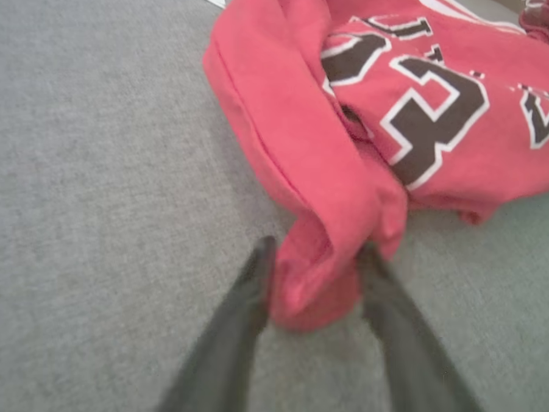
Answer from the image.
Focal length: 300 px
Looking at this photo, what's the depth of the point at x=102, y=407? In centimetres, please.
8.7
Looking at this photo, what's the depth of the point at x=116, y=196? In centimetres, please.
12.0
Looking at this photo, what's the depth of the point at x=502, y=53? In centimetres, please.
18.4
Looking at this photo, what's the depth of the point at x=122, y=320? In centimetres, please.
9.9
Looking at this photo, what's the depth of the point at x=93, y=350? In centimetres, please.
9.4
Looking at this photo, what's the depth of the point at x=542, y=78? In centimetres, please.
16.7
